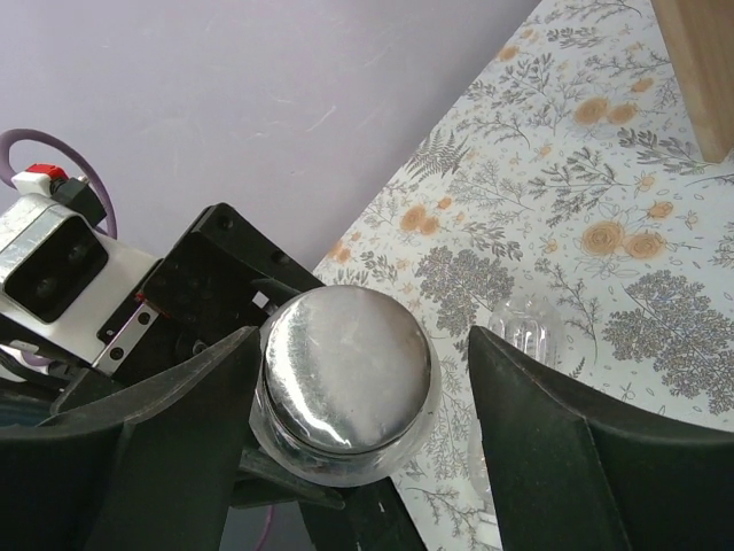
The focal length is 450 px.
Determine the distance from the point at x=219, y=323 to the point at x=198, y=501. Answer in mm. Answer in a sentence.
Measured in 3D, the distance from the point at x=219, y=323 to the point at x=198, y=501 is 146 mm.
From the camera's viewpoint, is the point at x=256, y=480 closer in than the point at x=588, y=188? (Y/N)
Y
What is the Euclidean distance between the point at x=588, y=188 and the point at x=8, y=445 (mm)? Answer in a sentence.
The point at x=588, y=188 and the point at x=8, y=445 sit about 532 mm from each other.
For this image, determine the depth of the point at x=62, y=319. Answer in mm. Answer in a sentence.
From the viewpoint of this photo, the point at x=62, y=319 is 207 mm away.
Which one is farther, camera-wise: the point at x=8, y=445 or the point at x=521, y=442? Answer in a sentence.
Comparing how far the point at x=8, y=445 and the point at x=521, y=442 are from the camera, the farther is the point at x=521, y=442.
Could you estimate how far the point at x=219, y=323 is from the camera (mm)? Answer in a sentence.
The point at x=219, y=323 appears at a camera distance of 235 mm.
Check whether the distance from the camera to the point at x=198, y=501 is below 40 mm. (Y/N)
N
